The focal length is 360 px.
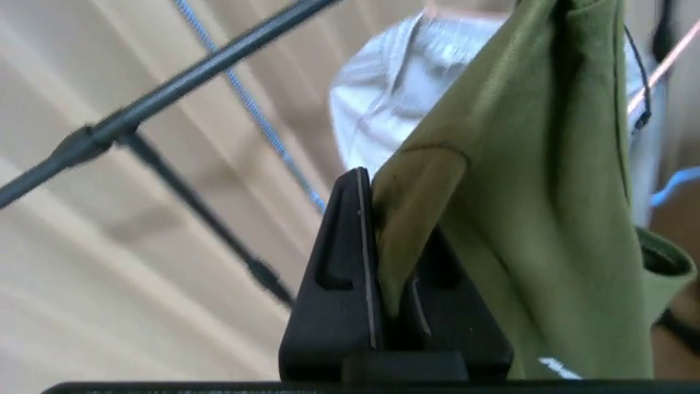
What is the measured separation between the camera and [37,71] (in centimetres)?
48.4

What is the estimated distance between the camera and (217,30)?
53.7 cm

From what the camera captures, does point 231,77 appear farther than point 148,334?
No

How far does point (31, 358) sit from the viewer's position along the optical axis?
76.1 centimetres

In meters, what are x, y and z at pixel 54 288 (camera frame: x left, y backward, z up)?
(0.572, -0.695, -0.183)

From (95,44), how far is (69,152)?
21.2 cm

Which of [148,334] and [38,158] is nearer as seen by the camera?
[38,158]

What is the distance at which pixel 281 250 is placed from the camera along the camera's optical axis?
32.28 inches

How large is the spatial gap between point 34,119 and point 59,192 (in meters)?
0.135

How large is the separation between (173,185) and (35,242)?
39.6 cm

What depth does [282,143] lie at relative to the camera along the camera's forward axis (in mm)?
680

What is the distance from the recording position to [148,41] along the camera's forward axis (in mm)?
498

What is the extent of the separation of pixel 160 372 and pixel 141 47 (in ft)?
2.675

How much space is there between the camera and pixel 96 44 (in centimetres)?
49.3

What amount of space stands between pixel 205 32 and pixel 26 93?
255mm

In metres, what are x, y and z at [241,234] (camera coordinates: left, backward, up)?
(0.222, -0.761, -0.083)

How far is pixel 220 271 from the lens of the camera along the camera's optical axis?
0.797 m

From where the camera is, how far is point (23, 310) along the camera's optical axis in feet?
2.269

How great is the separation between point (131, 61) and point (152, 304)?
0.525 metres

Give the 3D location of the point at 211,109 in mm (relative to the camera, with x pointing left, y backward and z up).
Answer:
(221, -589, 142)
